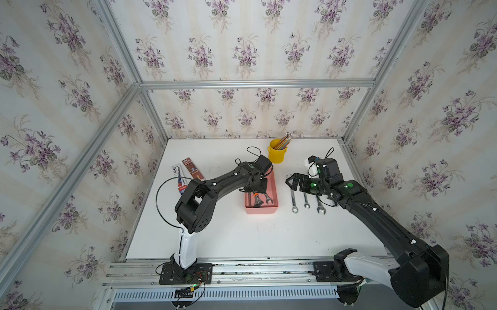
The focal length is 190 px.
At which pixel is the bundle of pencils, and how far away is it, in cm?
(286, 138), 101.0 cm
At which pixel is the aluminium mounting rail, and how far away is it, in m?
(119, 274), 0.759 m
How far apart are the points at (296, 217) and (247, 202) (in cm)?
24.8
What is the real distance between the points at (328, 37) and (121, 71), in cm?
93.1
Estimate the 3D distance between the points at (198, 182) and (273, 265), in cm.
50.7
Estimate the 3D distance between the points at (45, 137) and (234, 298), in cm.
79.9
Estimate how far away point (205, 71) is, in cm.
93.8
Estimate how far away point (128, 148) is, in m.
0.911
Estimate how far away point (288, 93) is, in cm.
104.2
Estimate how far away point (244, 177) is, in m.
0.633
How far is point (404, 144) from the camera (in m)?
0.833
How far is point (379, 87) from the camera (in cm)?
96.8
